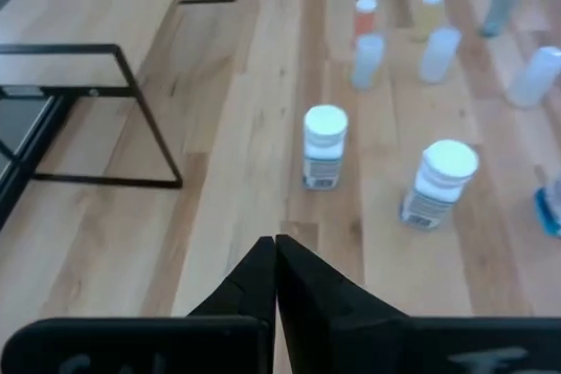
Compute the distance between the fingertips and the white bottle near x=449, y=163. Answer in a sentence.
The distance separating the white bottle near x=449, y=163 from the fingertips is 230 millimeters.
